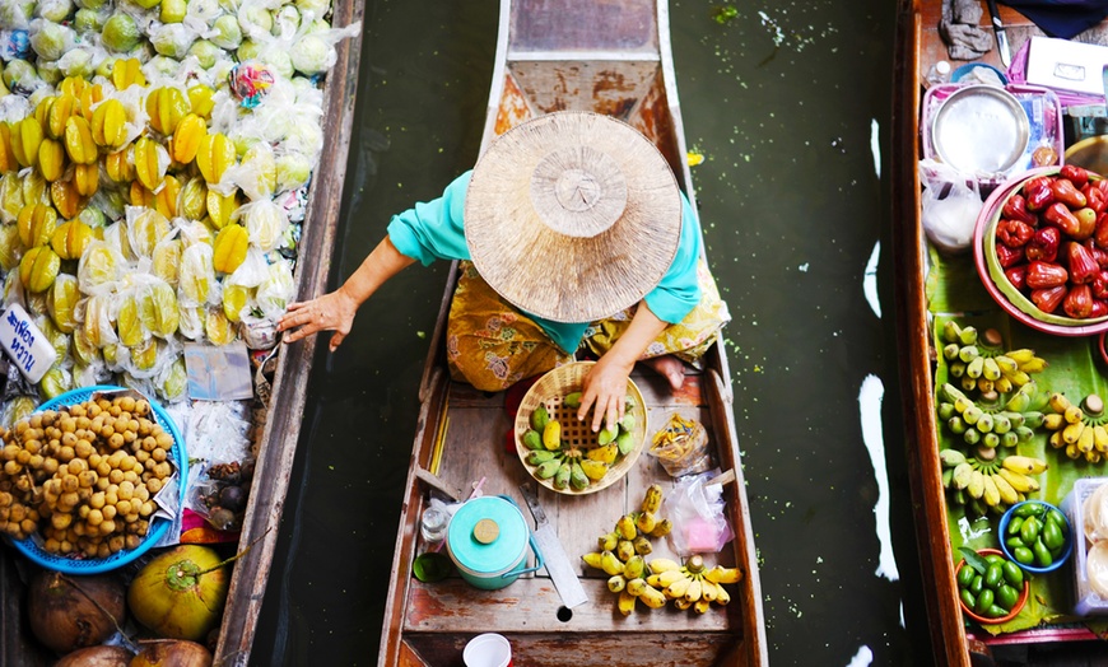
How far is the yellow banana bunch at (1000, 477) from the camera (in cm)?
306.6
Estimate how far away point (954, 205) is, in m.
3.332
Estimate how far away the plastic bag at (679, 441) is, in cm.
295.7
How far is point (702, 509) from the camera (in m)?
2.879
